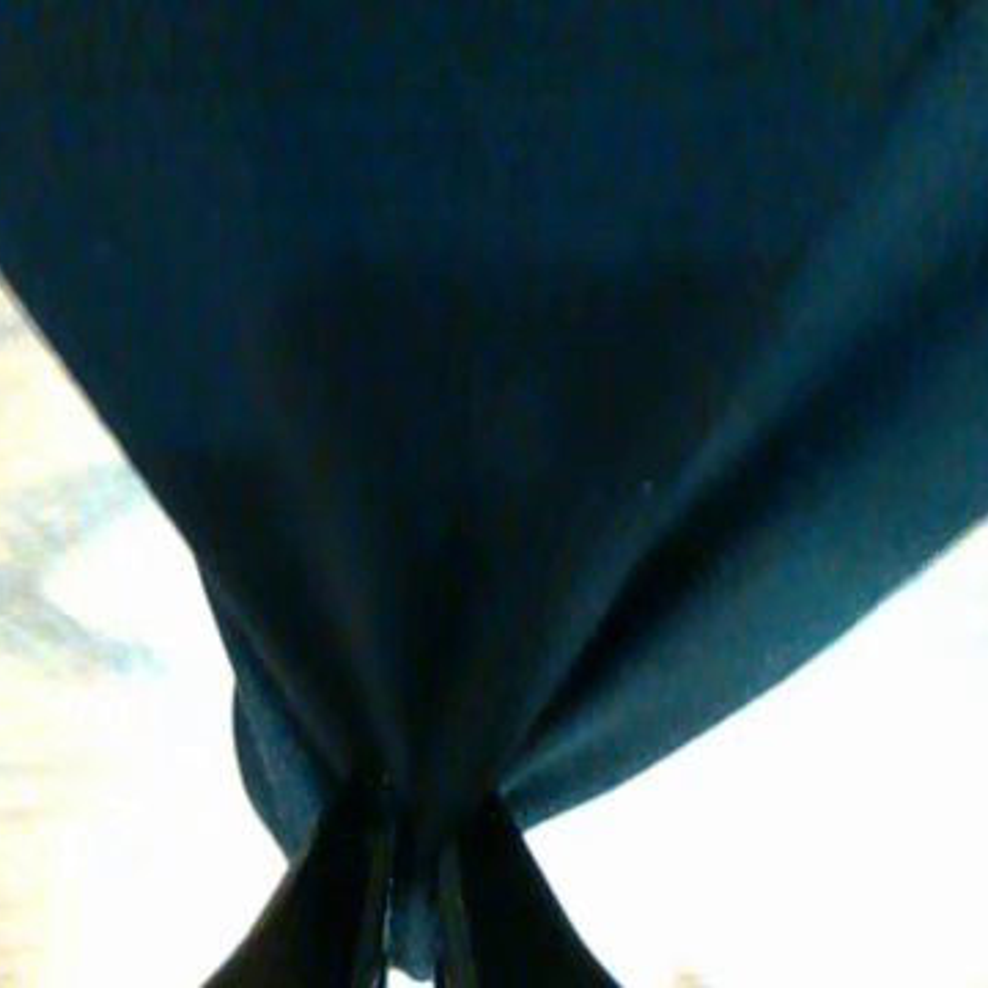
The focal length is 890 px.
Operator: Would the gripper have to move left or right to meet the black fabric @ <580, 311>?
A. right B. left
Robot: A
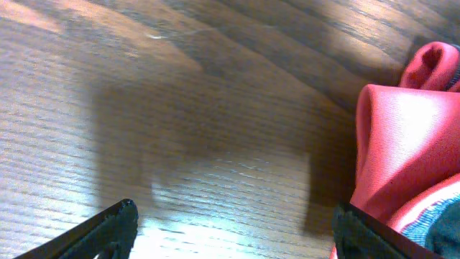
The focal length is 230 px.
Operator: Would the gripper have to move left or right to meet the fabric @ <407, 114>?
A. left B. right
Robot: B
